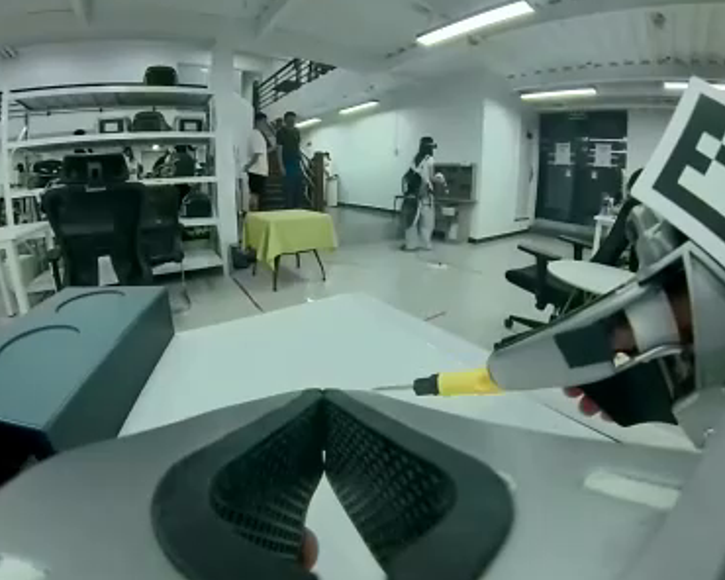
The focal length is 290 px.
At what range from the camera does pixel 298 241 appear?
248.7cm

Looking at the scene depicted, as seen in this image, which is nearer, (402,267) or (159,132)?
(159,132)

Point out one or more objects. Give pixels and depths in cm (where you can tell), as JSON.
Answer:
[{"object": "box", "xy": [61, 363], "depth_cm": 15.7}, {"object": "screwdriver", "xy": [461, 383]}]

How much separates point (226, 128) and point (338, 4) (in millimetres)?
1797

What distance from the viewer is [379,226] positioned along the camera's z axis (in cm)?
518.9

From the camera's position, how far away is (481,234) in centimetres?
477.6

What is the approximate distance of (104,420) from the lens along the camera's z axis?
0.562ft

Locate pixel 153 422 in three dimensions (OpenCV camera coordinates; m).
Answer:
(-0.176, 0.122, 0.212)

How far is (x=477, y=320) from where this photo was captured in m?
2.225

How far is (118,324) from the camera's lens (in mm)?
224

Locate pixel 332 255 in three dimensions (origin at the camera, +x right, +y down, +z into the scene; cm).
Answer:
(-38.5, -43.5, 372.5)

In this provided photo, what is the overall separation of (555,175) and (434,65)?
12.103ft

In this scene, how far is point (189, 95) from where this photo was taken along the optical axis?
2.054 meters

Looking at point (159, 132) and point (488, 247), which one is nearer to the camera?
point (159, 132)

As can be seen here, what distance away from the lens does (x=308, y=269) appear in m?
3.179

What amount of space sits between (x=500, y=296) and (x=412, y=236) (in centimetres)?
175.6

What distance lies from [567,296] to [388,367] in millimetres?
1563

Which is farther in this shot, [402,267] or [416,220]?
[416,220]
